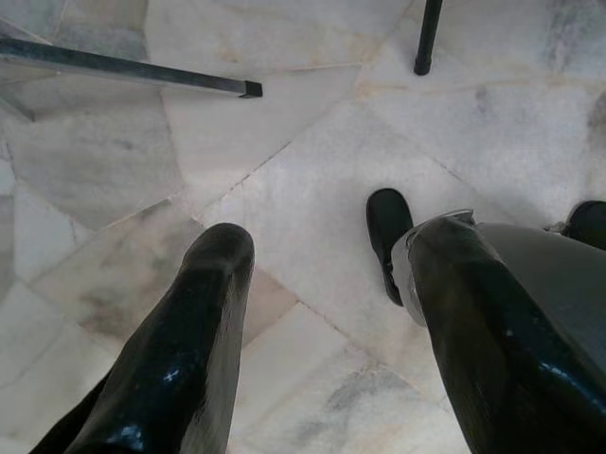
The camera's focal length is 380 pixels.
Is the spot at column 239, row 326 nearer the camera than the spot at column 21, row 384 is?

yes

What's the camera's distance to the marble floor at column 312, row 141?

~60.2 centimeters

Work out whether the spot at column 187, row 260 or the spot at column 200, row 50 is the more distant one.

the spot at column 200, row 50

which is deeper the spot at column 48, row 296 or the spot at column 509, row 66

the spot at column 48, row 296

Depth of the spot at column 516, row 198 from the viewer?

~58.8 centimeters

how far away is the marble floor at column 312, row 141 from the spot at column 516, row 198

~32.8 centimeters

